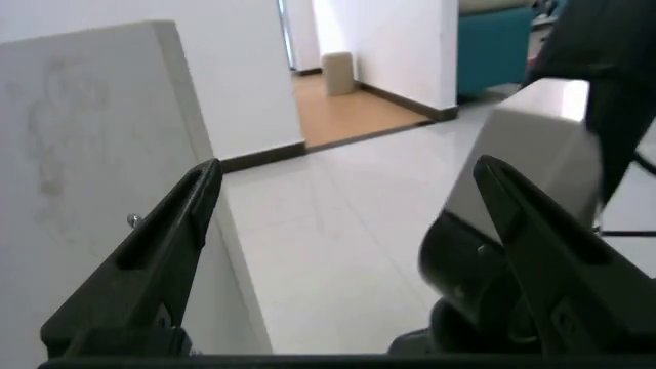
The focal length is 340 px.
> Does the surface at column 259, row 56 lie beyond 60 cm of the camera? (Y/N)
Y
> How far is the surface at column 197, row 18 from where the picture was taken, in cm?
About 141.9 cm
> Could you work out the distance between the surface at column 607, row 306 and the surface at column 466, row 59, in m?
About 2.277 m
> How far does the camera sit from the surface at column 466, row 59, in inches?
About 80.3 in
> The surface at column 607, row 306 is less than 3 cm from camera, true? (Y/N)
N
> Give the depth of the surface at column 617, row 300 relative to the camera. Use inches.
About 2.8 in
